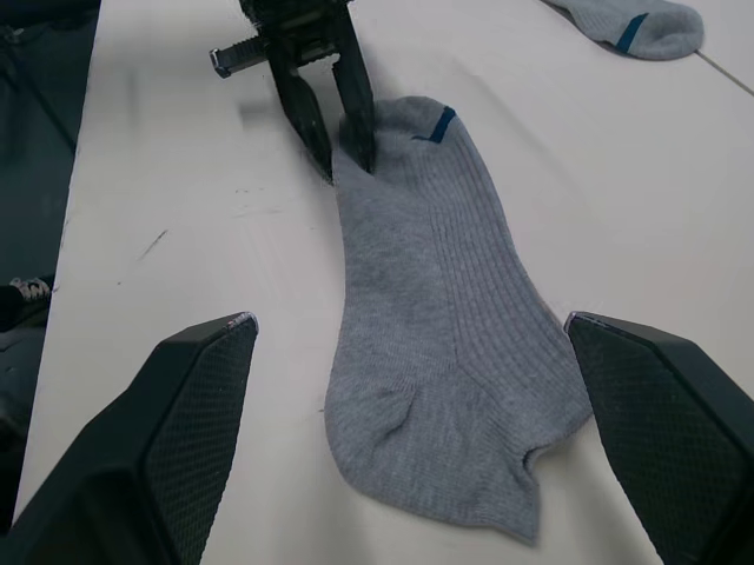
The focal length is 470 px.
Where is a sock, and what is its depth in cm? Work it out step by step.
Position in the image: (456, 381)
Endpoints: (345, 315), (557, 322)
Apparent size = √((557 − 345)² + (322 − 315)²) = 212 px
Actual size ≈ 8.6 cm
Distance from the camera = focal length × actual size / apparent size = 470 × 8.6 / 212 = 19.1 cm
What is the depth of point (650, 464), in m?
0.073
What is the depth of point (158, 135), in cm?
27.0
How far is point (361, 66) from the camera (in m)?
0.245
